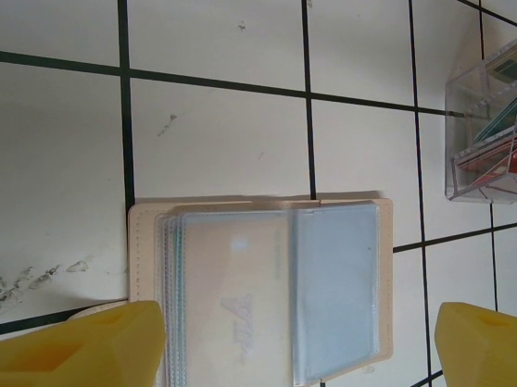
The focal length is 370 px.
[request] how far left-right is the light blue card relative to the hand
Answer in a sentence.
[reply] The TCP must translate sideways to align with the light blue card, by 0.8 inches to the right.
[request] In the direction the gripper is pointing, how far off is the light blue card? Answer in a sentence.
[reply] Ignoring sideways offset, the light blue card is ahead of the fingertips along the gripper's pointing direction by 3.6 inches.
